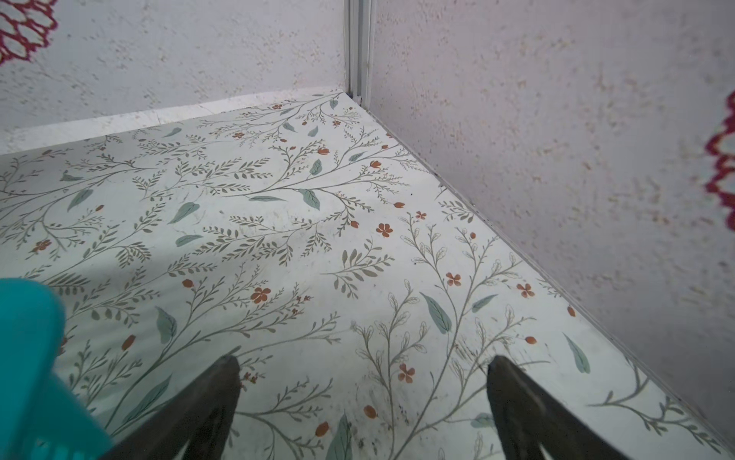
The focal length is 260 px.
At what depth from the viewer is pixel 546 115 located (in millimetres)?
246

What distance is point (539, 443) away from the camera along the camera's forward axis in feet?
0.227

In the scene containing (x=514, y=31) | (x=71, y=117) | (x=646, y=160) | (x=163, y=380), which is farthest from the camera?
(x=71, y=117)

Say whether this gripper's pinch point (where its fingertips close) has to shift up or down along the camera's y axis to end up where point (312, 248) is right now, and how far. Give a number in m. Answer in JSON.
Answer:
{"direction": "up", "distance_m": 0.028}

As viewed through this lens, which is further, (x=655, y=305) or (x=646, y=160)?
(x=655, y=305)

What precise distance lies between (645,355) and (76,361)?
0.459 meters

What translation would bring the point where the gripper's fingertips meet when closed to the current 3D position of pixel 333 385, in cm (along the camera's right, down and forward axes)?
(-2.0, 5.2, 8.0)

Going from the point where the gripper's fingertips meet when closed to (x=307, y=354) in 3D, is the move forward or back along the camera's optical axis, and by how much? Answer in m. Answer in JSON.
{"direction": "forward", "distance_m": 0.091}

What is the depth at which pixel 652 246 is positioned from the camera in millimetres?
205

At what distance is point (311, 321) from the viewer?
0.659 feet

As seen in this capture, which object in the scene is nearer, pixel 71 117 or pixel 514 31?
pixel 514 31

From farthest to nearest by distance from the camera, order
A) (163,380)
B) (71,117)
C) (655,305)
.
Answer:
(71,117), (655,305), (163,380)

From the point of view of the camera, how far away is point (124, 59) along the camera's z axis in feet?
1.163

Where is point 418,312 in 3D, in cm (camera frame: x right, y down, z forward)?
(4.4, 6.8, 21.1)

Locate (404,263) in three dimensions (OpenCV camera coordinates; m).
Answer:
(0.037, 0.035, 0.240)

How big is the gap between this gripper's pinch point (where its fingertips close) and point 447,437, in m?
0.111

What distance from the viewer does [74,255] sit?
231mm

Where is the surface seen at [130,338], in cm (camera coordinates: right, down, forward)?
(-17.2, 7.9, 18.8)

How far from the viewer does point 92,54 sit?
0.337 m

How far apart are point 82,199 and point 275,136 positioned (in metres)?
0.221

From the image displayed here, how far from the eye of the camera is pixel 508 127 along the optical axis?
0.932ft

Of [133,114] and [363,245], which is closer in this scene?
[363,245]

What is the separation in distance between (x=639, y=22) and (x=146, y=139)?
524 millimetres

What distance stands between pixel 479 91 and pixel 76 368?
42.7 cm

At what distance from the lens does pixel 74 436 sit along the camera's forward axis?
0.100 meters

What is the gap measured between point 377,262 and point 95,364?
215 mm

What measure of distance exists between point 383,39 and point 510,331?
442 mm
